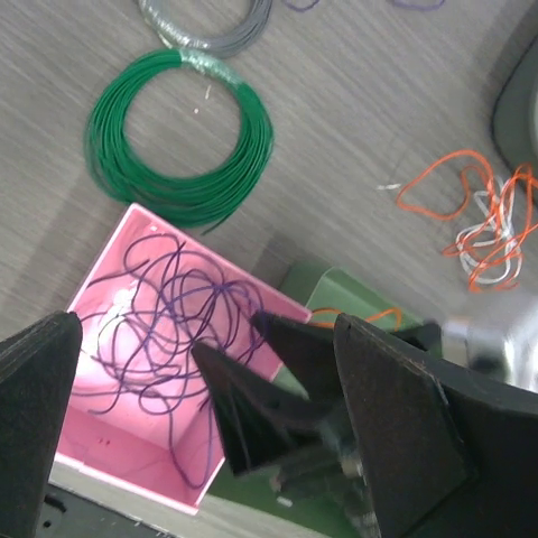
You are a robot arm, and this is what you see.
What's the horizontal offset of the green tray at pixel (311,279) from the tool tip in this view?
Right: 0.078 metres

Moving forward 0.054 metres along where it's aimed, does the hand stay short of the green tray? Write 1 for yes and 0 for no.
1

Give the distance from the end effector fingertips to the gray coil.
0.271 metres

